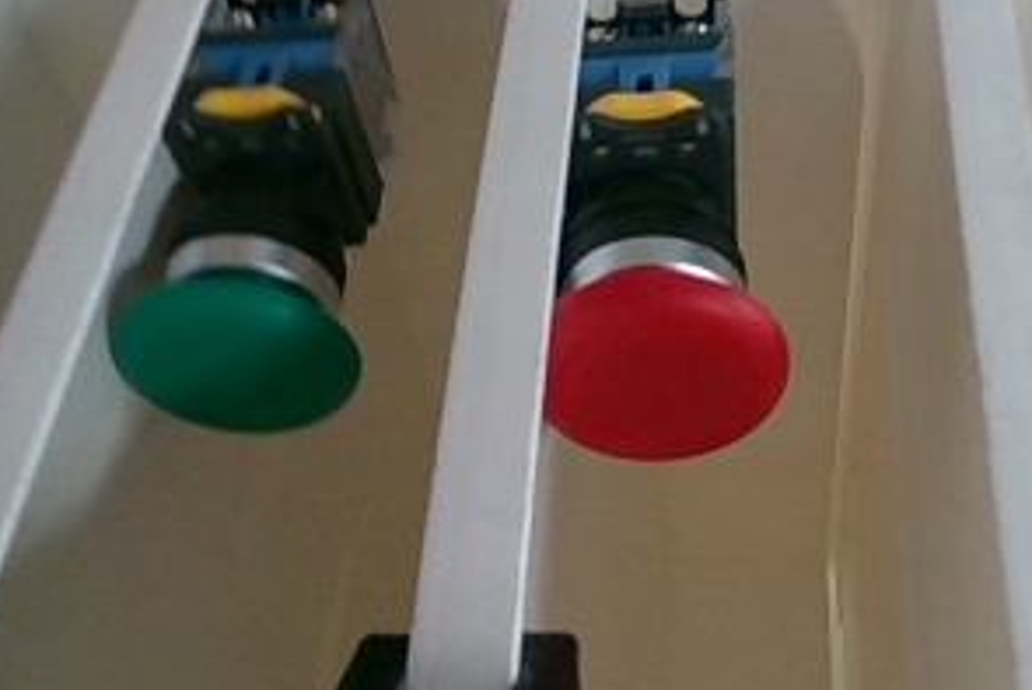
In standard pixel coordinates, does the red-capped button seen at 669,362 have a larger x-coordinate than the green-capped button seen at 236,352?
yes
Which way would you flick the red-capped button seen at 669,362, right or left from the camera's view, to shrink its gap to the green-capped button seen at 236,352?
left
